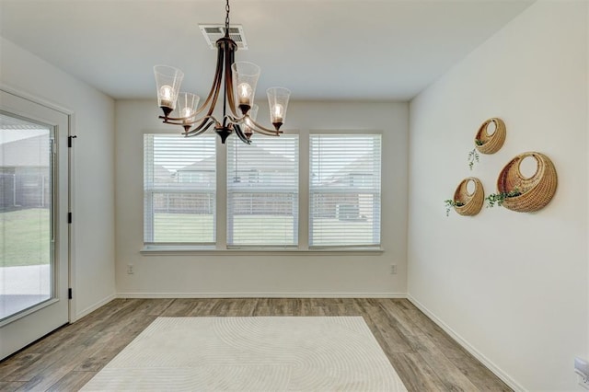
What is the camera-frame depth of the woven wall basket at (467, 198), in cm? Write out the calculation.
Opposite edges: (468, 177), (468, 216)
Physical size parallel to the image plane ~ 34.1 cm
Size in the image = 216 - 177 = 39 px
Focal length ~ 280 px
Depth = focal length * physical size / size in the image = 280 * 34.1 / 39 = 244.8 cm
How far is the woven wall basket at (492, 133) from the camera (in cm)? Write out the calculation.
Opposite edges: (490, 118), (490, 154)
Physical size parallel to the image plane ~ 28.0 cm
Size in the image = 154 - 118 = 36 px
Depth = focal length * physical size / size in the image = 280 * 28.0 / 36 = 217.8 cm
